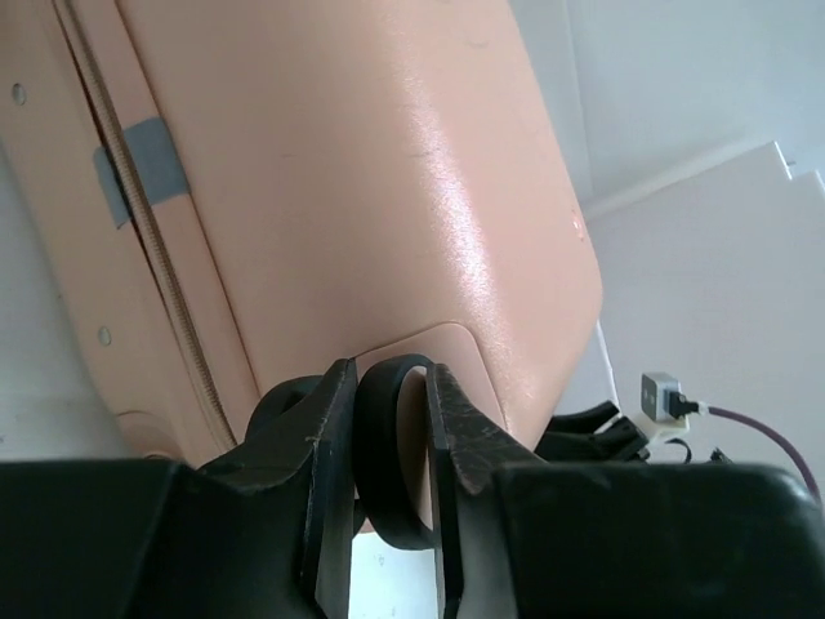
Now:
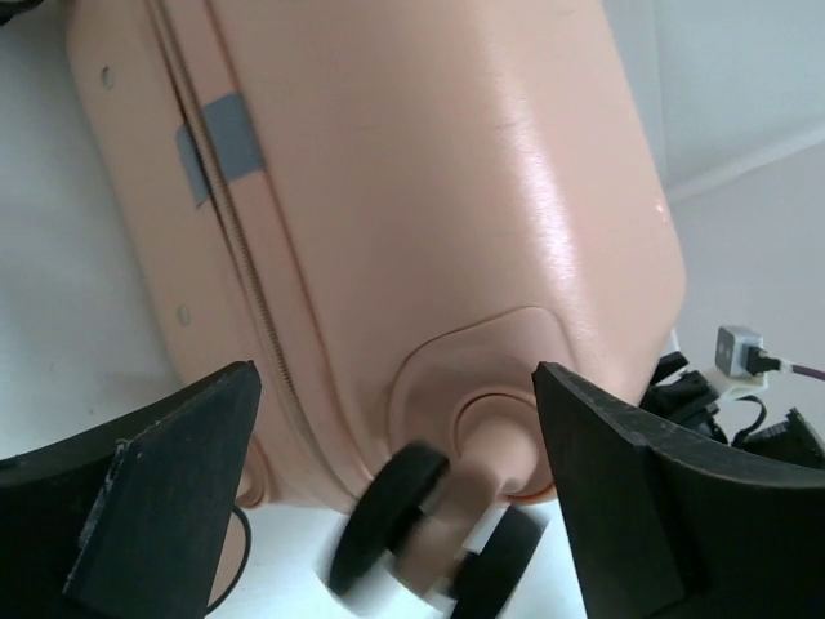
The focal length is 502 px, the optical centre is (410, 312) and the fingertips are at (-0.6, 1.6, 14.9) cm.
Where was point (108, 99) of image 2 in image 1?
[20, 117]
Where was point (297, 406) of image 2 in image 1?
[223, 425]
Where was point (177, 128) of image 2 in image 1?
[94, 149]
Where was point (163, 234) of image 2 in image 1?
[81, 253]
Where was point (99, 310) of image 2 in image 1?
[12, 333]
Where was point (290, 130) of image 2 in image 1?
[214, 155]
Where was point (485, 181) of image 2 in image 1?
[403, 205]
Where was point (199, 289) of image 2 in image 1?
[121, 310]
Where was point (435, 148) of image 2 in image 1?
[355, 174]
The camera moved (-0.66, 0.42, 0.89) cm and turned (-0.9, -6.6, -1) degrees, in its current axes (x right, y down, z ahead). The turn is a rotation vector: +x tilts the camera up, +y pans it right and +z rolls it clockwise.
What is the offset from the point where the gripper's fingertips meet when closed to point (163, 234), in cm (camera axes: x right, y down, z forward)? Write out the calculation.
In image 1: (81, 253)
Lens distortion: small, but there's too little parallax to triangulate reliably
Depth by eye ~ 25.1 cm
Right of the camera = (x - centre x) * depth / focal length = (163 - 410) * 25.1 / 502 = -12.4 cm
Down from the camera = (y - centre y) * depth / focal length = (234 - 312) * 25.1 / 502 = -3.9 cm
Offset = (right, down, depth) - fingertips = (-12.4, -3.9, 25.1) - (-0.6, 1.6, 14.9) = (-11.8, -5.5, 10.2) cm
Between the fingers? no
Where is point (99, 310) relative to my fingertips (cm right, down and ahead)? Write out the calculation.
In image 1: (12, 333)
Lens distortion: small
Without the rotation = (12, 333) rotated by (0.9, 6.6, 1) degrees = (99, 318)
Disparity in y = 318 - 310 = 8 px, too small to triangulate
Depth by eye ~ 26.6 cm
Right of the camera = (x - centre x) * depth / focal length = (99 - 410) * 26.6 / 502 = -16.5 cm
Down from the camera = (y - centre y) * depth / focal length = (310 - 312) * 26.6 / 502 = -0.1 cm
Offset = (right, down, depth) - fingertips = (-16.5, -0.1, 26.6) - (-0.6, 1.6, 14.9) = (-15.9, -1.7, 11.7) cm
Between the fingers? no
